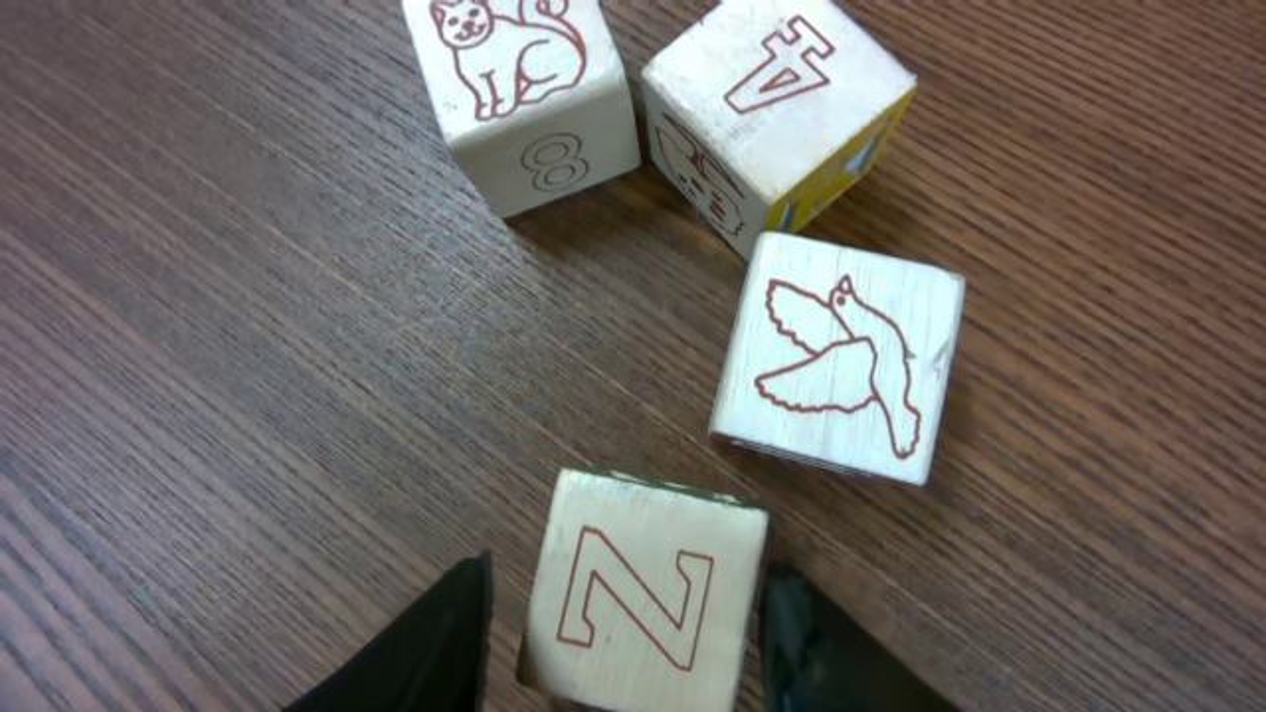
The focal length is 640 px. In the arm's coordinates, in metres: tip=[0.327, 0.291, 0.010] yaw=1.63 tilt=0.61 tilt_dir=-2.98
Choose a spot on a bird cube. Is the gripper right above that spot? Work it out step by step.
Bird cube: at (837, 356)
Spot straight below the gripper: (625, 590)
Offset right in the picture ≈ 0.030 m
Offset up in the picture ≈ 0.032 m
Picture right, in the arm's axes = (cos(yaw), sin(yaw)) = (cos(1.63), sin(1.63)) = (-0.059, 0.998)
Picture up, in the arm's axes = (-sin(yaw), cos(yaw)) = (-0.998, -0.059)
Move = offset right × picture right + offset up × picture up = 0.030 × (-0.059, 0.998) + 0.032 × (-0.998, -0.059) = (-0.034, 0.028) m
Target = tip + move = (0.327, 0.291) + (-0.034, 0.028) = (0.293, 0.319) m
Length of the move = √((-0.034)² + 0.028²) = 0.044 m
Lined up (within 0.02 m)? 0.044 ≥ 0.02, so no
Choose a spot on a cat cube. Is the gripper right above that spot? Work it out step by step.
Cat cube: at (519, 97)
Spot straight below the gripper: (625, 590)
Offset right in the picture ≈ -0.017 m
Offset up in the picture ≈ 0.074 m
Picture right, in the arm's axes = (cos(yaw), sin(yaw)) = (cos(1.63), sin(1.63)) = (-0.059, 0.998)
Picture up, in the arm's axes = (-sin(yaw), cos(yaw)) = (-0.998, -0.059)
Move = offset right × picture right + offset up × picture up = -0.017 × (-0.059, 0.998) + 0.074 × (-0.998, -0.059) = (-0.073, -0.021) m
Target = tip + move = (0.327, 0.291) + (-0.073, -0.021) = (0.254, 0.270) m
Length of the move = √((-0.073)² + (-0.021)²) = 0.076 m
Lined up (within 0.02 m)? 0.076 ≥ 0.02, so no
